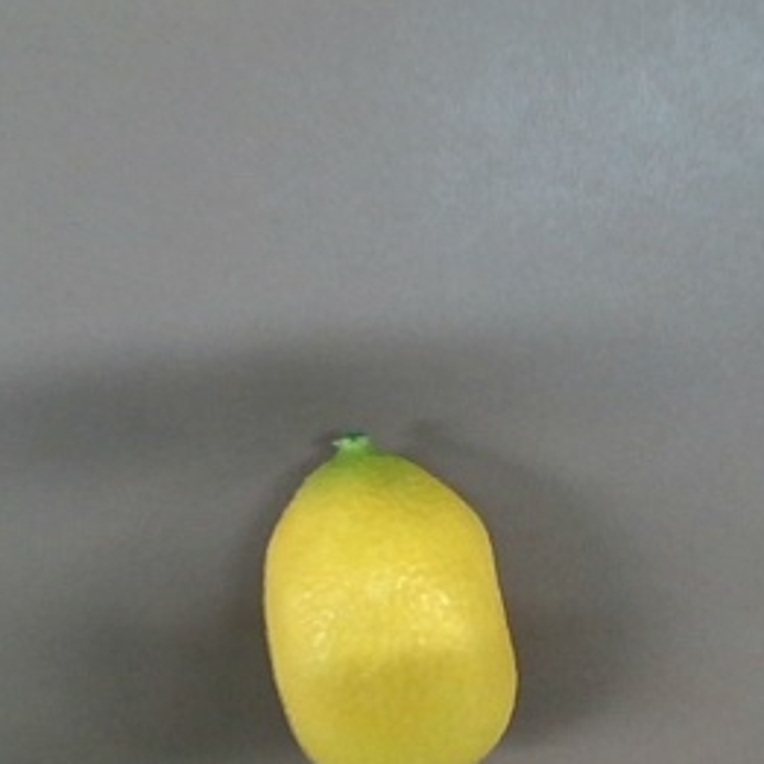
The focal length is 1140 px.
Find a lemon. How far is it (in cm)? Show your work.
Position in the image: (382, 598)
Edges: (269, 642), (498, 593)
Span in the image = √((498 - 269)² + (642 - 593)²) = 234 px
Physical span ≈ 5.7 cm
Distance from the camera = focal length · physical span / span in the image = 1140 · 5.7 / 234 = 27.8 cm
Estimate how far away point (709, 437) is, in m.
0.31
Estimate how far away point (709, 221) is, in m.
0.30
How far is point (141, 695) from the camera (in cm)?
32.1
